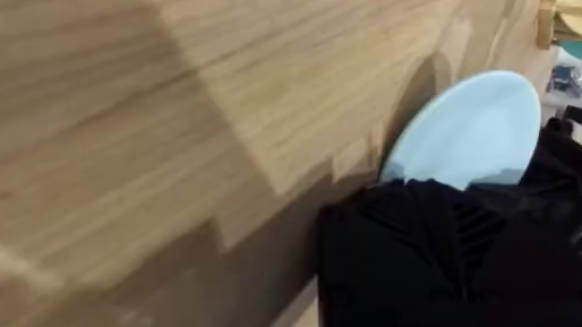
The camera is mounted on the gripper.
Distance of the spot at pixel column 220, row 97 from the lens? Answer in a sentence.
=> It's 9.8 centimetres away.
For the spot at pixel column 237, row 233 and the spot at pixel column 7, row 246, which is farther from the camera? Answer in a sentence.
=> The spot at pixel column 237, row 233 is further away.
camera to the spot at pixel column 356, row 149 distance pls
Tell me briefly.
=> 16.9 centimetres or so.
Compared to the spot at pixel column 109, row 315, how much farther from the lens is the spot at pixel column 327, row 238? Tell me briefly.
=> 6.2 centimetres, approximately.
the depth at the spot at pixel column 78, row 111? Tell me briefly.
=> 7.2 centimetres, roughly.
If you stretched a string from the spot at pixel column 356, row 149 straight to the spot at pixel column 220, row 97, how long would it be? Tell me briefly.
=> About 8.4 centimetres.
